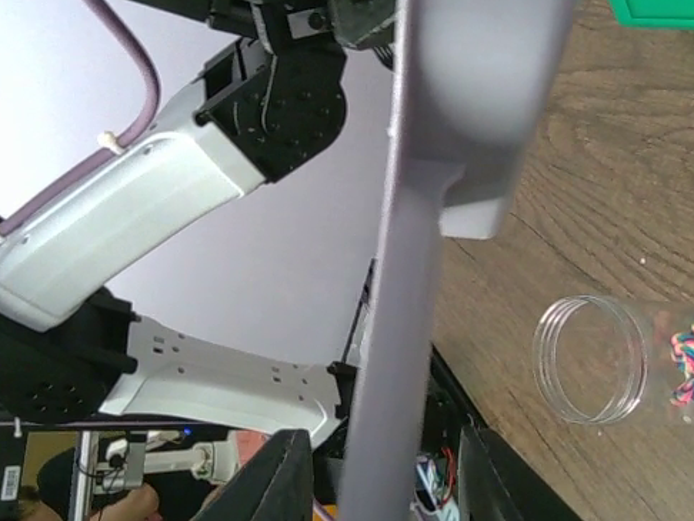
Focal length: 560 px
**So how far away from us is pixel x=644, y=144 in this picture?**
38.3 cm

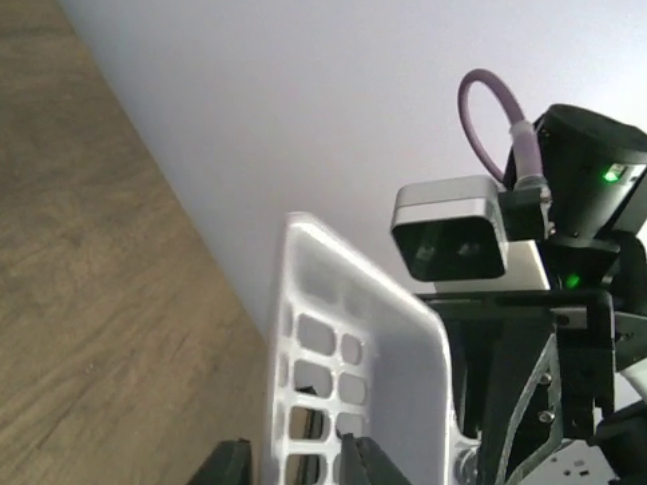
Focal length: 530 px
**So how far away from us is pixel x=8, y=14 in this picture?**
53.4 cm

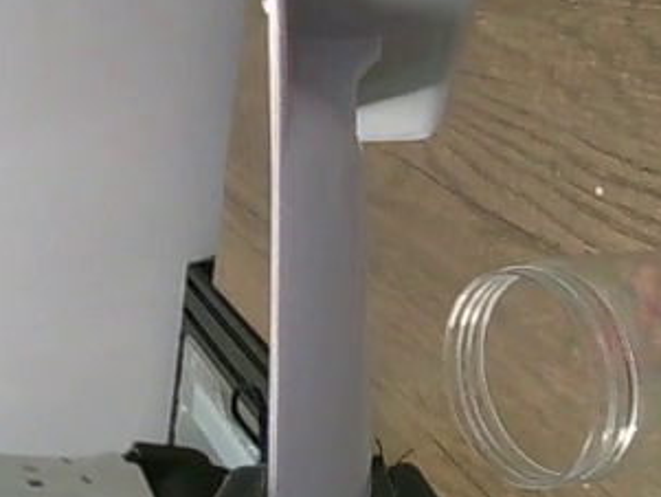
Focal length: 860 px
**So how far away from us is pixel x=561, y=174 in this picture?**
38.6 cm

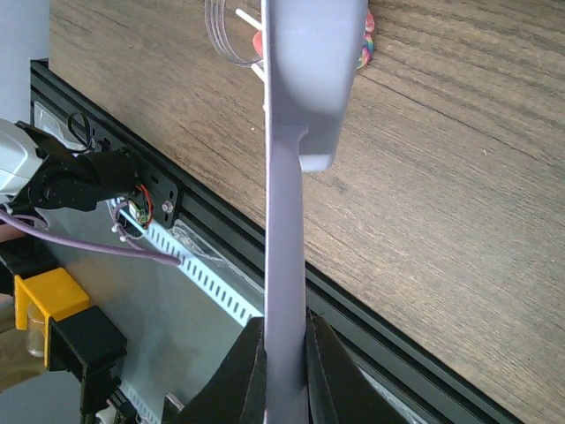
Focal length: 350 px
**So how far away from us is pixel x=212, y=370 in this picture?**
48.6 cm

